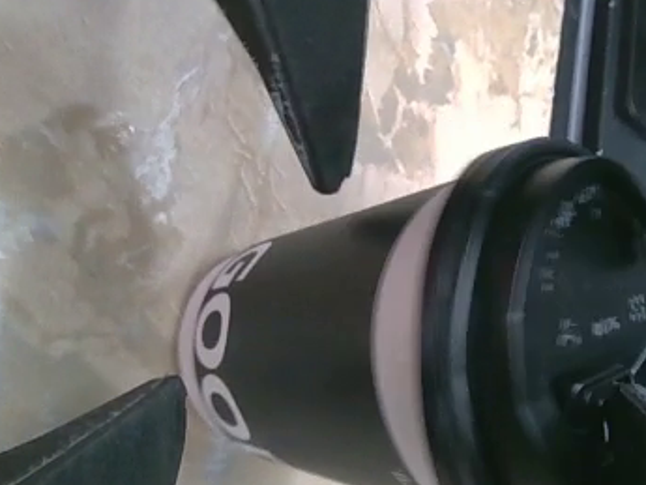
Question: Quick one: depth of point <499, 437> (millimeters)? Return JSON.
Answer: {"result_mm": 120}

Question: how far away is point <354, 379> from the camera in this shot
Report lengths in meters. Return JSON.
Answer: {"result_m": 0.141}

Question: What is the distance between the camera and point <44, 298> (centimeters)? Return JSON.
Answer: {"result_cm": 19.4}

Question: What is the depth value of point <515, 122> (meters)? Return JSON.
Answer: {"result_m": 0.339}

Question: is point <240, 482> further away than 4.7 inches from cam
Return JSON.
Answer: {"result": true}

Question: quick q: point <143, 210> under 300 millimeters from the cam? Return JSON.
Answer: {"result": true}

